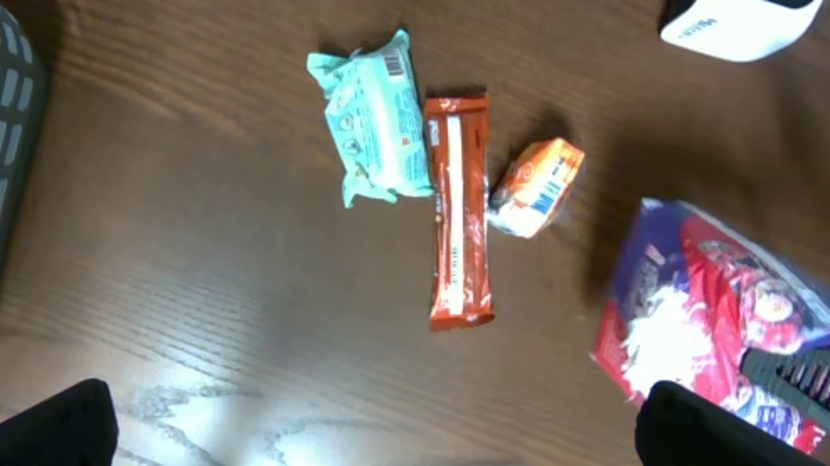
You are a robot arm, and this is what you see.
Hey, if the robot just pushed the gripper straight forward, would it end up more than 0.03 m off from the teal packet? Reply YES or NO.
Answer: NO
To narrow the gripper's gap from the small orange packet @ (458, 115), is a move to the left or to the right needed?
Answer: Right
